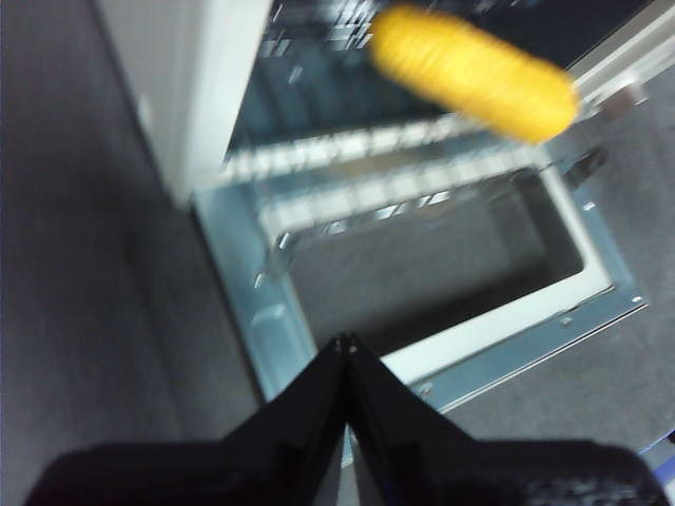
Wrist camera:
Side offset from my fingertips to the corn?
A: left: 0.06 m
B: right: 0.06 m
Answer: B: right: 0.06 m
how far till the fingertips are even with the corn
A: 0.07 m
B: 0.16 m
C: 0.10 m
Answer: B: 0.16 m
